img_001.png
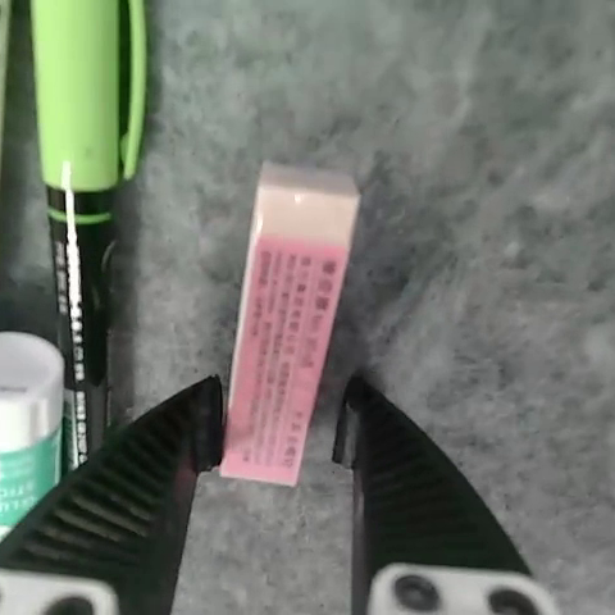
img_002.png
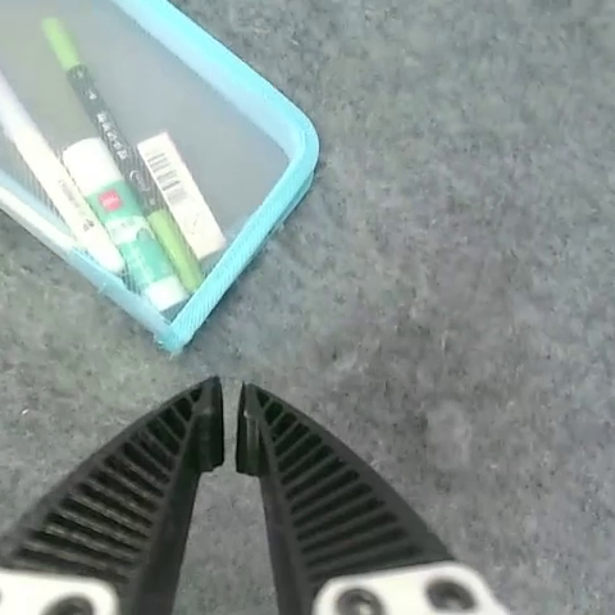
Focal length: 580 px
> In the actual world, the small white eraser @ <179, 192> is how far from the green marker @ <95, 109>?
5.5 centimeters
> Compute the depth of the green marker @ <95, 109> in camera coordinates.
27.3 centimeters
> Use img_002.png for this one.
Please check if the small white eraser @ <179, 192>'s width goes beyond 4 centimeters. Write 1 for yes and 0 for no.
0
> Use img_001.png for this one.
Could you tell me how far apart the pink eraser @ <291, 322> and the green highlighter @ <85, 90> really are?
4.8 centimeters
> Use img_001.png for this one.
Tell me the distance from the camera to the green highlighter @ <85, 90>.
8.7 centimeters
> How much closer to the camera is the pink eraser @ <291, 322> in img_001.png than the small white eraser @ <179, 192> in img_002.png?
17.9 centimeters
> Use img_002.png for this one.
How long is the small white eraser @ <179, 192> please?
6.3 centimeters
